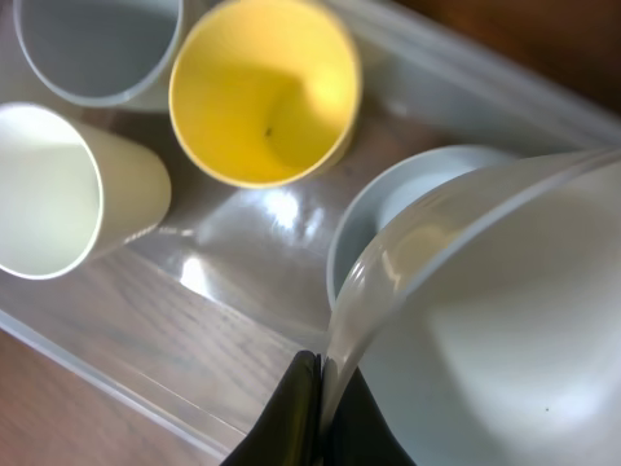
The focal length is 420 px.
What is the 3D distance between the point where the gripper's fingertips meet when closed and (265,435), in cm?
3.8

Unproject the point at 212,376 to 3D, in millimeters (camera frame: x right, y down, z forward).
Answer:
(-66, 96, 284)

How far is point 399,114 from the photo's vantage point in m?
0.241

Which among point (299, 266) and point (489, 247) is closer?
point (489, 247)

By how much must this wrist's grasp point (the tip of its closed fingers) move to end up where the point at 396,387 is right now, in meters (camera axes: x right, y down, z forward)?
(0.024, 0.012, 0.030)

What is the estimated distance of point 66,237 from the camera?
19.4 centimetres

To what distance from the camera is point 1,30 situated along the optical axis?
10.97 inches

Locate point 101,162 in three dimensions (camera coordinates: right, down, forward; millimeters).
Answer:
(-91, -31, 184)

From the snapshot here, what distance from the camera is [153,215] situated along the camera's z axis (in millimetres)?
247

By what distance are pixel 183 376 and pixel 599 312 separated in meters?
0.251

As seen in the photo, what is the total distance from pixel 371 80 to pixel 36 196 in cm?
18.2

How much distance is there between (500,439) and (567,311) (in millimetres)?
46

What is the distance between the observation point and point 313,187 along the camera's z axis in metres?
0.254

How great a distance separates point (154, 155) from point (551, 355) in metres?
0.232

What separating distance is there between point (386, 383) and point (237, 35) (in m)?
0.143

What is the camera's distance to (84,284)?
0.293 meters

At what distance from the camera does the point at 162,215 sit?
263 mm

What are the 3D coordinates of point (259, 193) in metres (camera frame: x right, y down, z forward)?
(-0.031, -0.024, 0.261)

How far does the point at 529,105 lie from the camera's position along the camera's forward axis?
22.8cm

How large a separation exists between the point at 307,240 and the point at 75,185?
0.127 meters

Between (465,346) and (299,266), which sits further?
(299,266)

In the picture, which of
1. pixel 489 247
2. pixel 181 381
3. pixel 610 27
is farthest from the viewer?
pixel 181 381

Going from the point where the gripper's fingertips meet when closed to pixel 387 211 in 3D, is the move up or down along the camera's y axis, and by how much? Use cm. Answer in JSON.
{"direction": "up", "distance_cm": 4.4}

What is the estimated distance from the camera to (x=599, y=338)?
0.125 meters

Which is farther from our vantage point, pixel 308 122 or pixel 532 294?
pixel 308 122

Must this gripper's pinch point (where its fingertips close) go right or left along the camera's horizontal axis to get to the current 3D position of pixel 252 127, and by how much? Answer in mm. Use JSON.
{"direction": "left", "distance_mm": 33}

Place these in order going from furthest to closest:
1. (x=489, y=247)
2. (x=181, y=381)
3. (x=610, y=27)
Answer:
(x=181, y=381) → (x=610, y=27) → (x=489, y=247)
